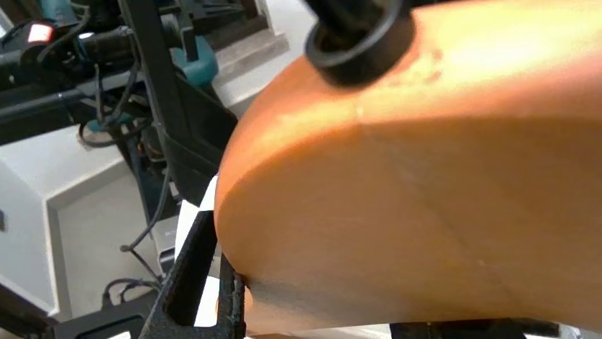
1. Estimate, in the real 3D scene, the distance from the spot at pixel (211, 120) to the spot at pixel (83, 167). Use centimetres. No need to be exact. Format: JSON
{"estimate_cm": 162}
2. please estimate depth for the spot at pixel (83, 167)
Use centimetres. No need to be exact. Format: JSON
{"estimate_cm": 178}
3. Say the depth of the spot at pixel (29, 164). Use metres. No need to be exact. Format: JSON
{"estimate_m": 1.67}
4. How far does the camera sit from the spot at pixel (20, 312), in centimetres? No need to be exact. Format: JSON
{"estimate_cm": 139}
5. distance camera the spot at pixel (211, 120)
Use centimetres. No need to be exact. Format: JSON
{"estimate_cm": 36}
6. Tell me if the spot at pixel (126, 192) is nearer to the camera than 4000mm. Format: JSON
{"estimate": true}
